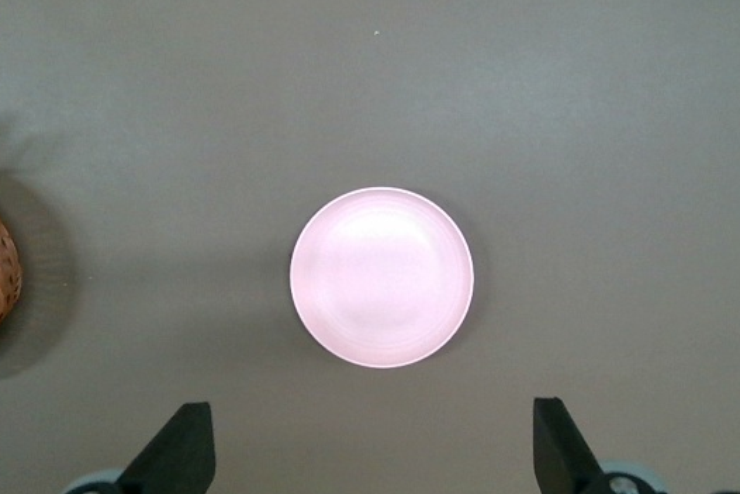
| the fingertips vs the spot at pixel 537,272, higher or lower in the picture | lower |
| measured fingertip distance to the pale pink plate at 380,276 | 43.5 cm |
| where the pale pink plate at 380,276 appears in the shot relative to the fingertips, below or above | above |
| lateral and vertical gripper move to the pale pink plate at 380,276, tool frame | left by 1.7 cm / down by 6.0 cm |
